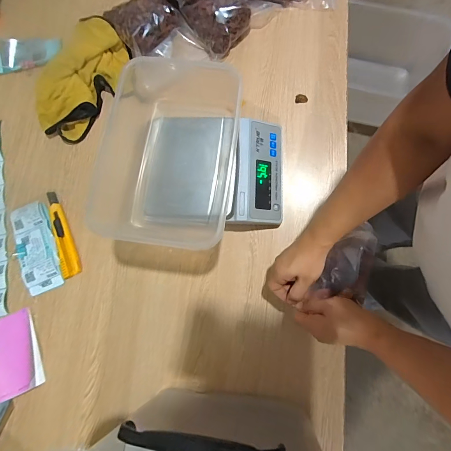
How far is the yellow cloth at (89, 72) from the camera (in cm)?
60.7
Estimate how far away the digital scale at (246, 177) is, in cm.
54.2
